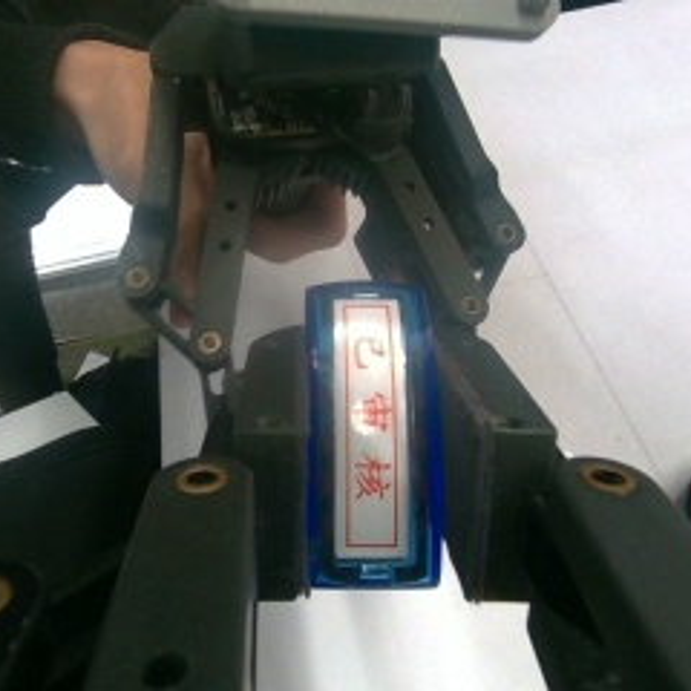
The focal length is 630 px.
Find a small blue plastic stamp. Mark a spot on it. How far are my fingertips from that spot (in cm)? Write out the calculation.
Where the fingertips would meet: at (359, 381), depth: about 11.2 cm
Small blue plastic stamp: at (375, 418), depth: about 8.4 cm
Forward = object depth - fingertip depth = 8.4 - 11.2 = -2.8 cm
Right of the fingertips: about 0.0 cm
Down from the fingertips: about 0.3 cm
Straight-line distance = sqrt(forward^2 + right^2 + down^2) = sqrt((-2.8)^2 + 0.0^2 + 0.3^2) = 2.8 cm
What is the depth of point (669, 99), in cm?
39.0
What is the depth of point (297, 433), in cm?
7.3
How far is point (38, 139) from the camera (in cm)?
24.3
